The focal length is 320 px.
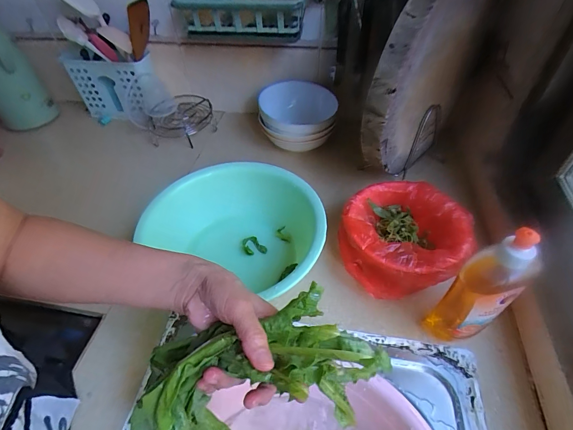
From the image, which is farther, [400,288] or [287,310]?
[400,288]

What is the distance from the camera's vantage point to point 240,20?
62.3cm

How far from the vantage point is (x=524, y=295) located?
437 millimetres

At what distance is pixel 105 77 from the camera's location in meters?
0.789

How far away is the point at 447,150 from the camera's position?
2.208ft

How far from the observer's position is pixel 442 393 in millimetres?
397

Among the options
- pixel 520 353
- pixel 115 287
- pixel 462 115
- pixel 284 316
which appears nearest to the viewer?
pixel 284 316

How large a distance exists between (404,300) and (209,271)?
0.309 m

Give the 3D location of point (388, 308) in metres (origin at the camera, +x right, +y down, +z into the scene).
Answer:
(0.151, 0.138, 0.472)

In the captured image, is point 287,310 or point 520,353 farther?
point 520,353

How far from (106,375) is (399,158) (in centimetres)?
56.2

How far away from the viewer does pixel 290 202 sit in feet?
1.761

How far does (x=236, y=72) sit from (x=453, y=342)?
722 millimetres

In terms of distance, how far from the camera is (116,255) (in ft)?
1.095

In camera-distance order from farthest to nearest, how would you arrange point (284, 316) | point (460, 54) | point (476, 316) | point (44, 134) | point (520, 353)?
point (44, 134)
point (460, 54)
point (520, 353)
point (476, 316)
point (284, 316)

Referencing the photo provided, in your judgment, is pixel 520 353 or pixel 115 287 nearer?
pixel 115 287

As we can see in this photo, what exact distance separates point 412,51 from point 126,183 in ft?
2.710

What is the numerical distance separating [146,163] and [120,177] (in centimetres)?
12.2

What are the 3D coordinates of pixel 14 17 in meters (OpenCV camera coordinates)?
(-0.695, -0.504, 0.813)

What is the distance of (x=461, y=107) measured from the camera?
24.65 inches

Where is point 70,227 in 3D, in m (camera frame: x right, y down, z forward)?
(-0.234, 0.014, 0.345)

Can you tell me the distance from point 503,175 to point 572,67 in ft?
0.604

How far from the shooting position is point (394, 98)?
0.442m
